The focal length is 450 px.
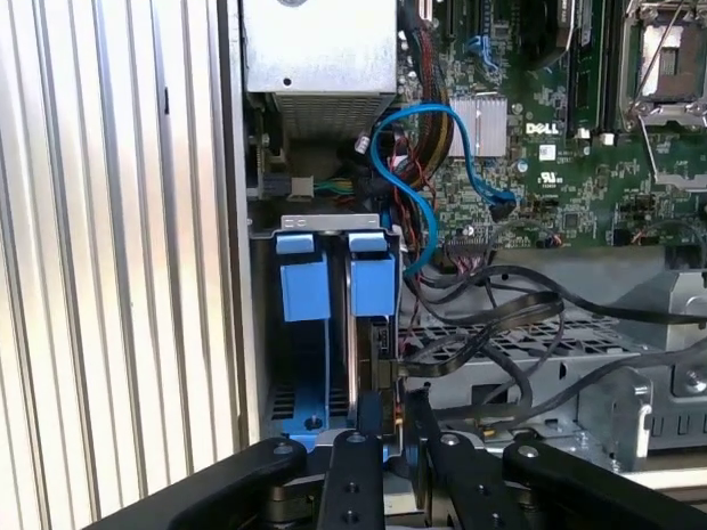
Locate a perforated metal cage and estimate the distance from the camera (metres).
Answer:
(543,373), 0.287 metres

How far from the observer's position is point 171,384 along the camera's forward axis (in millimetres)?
345

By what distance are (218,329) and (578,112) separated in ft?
1.041

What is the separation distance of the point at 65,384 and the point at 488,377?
0.306 m

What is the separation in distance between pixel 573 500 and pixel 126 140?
0.342 m

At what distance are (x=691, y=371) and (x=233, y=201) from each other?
1.022 ft

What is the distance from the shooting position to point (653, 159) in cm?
36.1

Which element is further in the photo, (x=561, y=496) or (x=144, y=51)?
(x=144, y=51)

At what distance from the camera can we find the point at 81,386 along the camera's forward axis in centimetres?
33.7

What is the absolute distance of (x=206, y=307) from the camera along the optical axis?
344 mm

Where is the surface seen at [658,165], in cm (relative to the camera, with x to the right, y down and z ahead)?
(24.7, -8.1, 36.3)

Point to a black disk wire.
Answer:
[387, 376]

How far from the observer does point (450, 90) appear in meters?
0.334

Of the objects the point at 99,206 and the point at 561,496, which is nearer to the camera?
the point at 561,496

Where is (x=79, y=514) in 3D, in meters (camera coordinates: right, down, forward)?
(-0.214, 0.195, 0.345)

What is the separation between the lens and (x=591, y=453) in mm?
261

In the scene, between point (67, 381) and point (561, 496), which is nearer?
point (561, 496)

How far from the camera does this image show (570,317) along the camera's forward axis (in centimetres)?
37.2

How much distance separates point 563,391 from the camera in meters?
0.278
